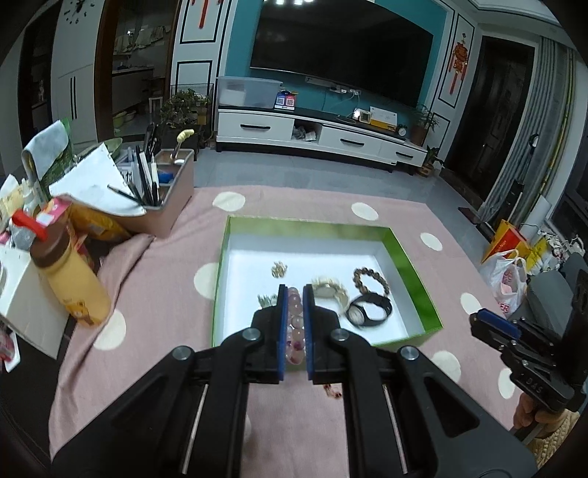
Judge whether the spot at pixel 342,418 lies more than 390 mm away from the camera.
no
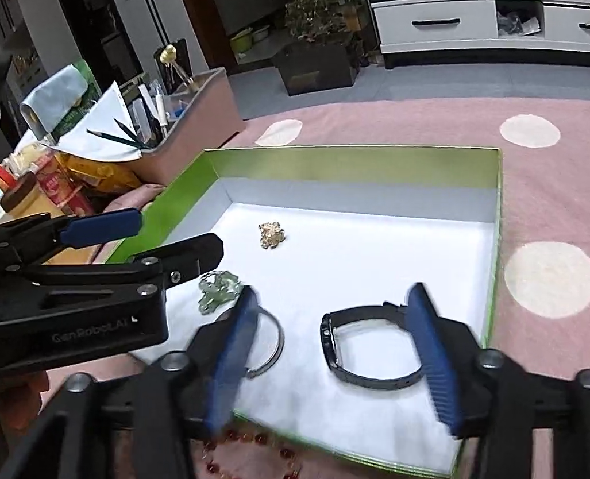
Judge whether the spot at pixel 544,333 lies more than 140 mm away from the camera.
yes
